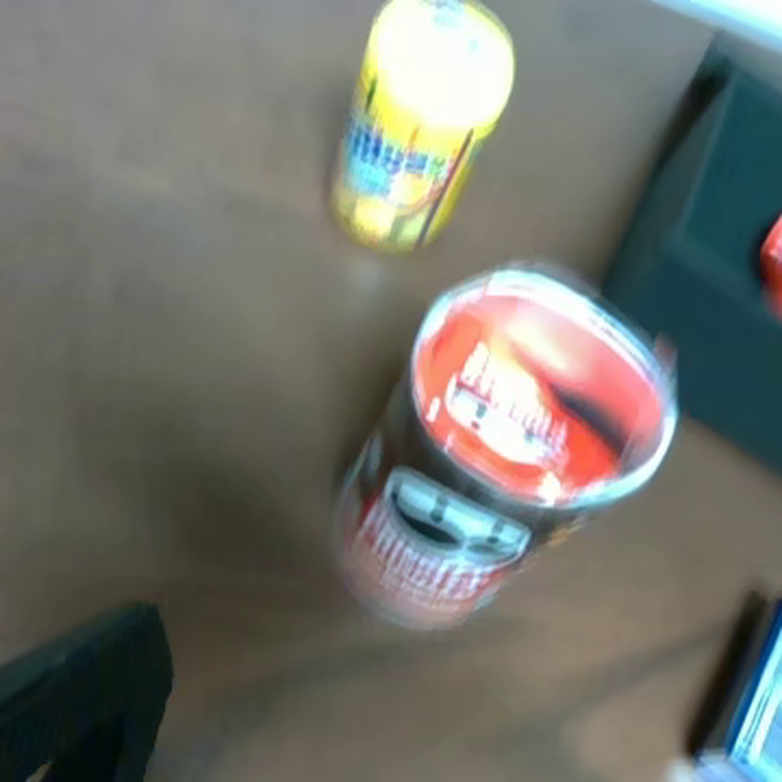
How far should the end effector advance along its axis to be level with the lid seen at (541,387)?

10.8 centimeters in the pointing direction.

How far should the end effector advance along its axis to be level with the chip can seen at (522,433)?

8.1 centimeters in the pointing direction.

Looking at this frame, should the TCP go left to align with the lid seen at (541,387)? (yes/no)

no

